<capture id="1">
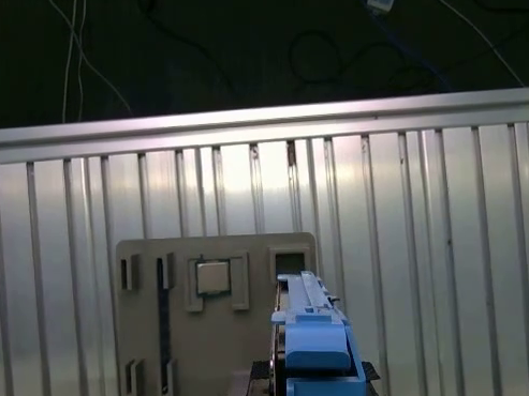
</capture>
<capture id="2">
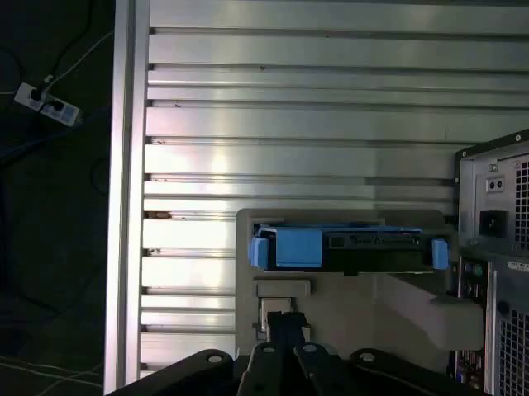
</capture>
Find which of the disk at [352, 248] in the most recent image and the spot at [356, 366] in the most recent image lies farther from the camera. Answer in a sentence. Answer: I'd go with the disk at [352, 248] in the most recent image.
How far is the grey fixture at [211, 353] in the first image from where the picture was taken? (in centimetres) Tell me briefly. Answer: About 43.7 cm from the camera.
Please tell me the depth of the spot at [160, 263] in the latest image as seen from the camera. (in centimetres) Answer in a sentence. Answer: I'd estimate 34.6 cm.
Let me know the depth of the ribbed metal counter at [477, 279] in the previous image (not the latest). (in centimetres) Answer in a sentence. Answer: The depth is 44.4 cm.
